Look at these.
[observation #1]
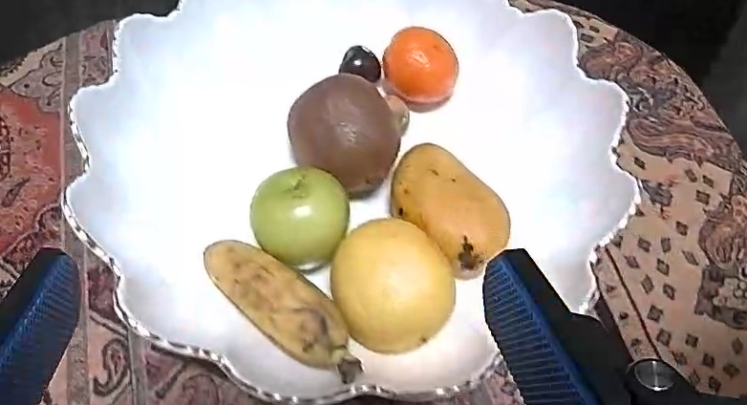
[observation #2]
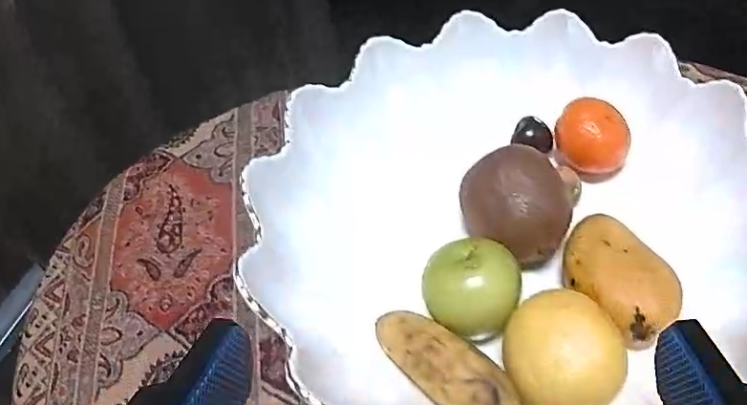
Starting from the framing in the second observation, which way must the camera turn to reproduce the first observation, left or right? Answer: right
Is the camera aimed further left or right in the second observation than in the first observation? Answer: left
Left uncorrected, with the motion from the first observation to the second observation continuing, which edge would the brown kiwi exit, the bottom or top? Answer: bottom
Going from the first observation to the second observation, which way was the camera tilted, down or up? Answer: up
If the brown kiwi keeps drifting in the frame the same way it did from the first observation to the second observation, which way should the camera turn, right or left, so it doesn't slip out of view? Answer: right
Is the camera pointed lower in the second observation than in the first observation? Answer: no
